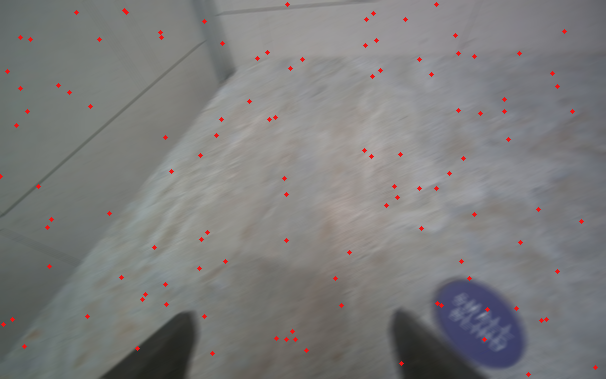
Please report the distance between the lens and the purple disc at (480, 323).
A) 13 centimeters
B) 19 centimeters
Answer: A) 13 centimeters
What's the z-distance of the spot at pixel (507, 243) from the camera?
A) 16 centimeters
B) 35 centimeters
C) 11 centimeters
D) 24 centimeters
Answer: A) 16 centimeters
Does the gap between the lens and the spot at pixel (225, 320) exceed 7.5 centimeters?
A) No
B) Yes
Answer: B) Yes
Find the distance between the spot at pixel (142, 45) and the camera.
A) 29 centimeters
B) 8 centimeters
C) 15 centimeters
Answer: A) 29 centimeters
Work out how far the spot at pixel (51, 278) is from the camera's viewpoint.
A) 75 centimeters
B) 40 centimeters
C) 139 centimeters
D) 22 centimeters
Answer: D) 22 centimeters
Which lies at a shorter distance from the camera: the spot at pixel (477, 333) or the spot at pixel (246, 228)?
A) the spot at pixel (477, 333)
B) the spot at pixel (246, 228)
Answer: A) the spot at pixel (477, 333)
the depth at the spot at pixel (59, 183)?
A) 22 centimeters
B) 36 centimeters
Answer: A) 22 centimeters
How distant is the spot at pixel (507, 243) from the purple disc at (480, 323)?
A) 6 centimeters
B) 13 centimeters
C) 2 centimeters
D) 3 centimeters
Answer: A) 6 centimeters
